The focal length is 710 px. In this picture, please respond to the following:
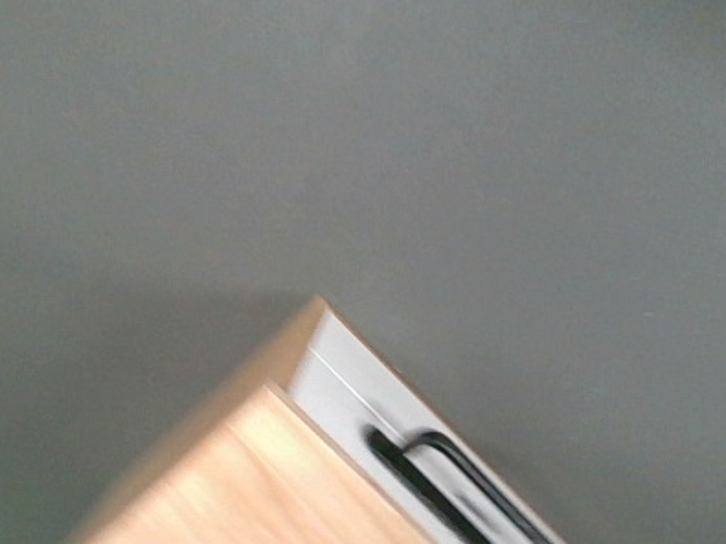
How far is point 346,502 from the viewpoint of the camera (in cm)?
36.7

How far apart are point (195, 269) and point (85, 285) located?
0.093m

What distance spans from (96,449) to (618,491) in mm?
445

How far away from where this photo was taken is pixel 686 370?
0.556 m

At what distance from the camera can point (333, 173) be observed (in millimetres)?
545

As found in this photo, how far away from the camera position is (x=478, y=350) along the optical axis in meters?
0.564

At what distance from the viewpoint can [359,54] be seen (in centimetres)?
52.6

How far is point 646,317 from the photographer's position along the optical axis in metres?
0.551

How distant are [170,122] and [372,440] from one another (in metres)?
0.291

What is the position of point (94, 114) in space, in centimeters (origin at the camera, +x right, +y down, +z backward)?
(-20.3, -11.8, -54.7)

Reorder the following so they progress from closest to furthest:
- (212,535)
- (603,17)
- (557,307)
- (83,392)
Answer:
1. (212,535)
2. (603,17)
3. (557,307)
4. (83,392)

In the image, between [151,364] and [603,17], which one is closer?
[603,17]

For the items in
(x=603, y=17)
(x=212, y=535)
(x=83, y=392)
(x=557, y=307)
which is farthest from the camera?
(x=83, y=392)

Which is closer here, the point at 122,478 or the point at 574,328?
the point at 574,328

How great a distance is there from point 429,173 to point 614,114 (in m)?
0.139

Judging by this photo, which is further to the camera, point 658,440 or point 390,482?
point 658,440

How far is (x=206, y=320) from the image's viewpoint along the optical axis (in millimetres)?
573

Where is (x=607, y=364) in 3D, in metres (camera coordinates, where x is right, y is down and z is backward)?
(0.193, 0.074, -0.560)

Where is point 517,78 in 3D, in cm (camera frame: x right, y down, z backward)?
(11.0, -13.8, -52.3)

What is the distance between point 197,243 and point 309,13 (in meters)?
0.190

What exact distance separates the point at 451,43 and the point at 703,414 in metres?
0.348

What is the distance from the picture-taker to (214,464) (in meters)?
0.368

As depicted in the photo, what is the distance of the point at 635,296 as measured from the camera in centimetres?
54.8
